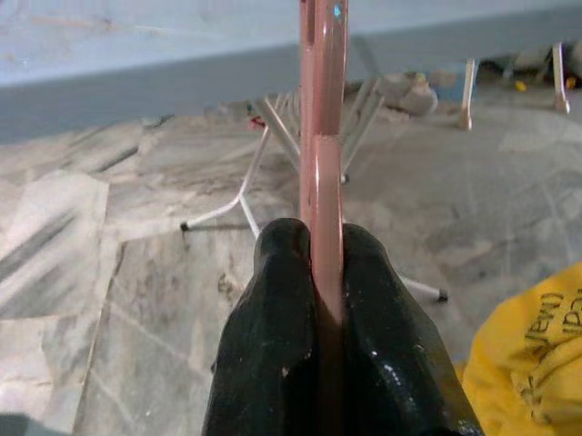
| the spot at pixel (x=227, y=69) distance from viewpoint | 29.3cm |
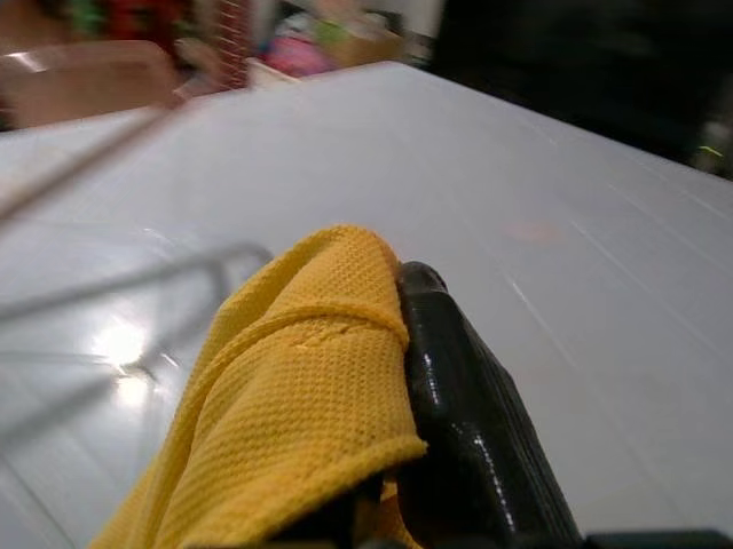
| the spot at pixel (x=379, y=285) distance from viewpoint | 7.2cm |
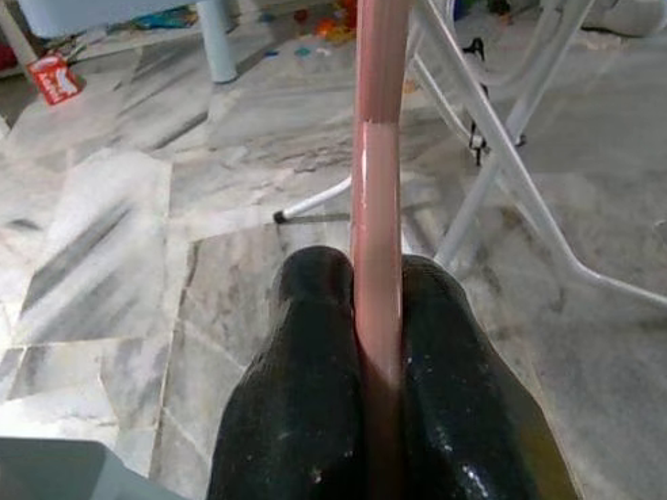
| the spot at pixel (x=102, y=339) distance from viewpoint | 111.7cm |
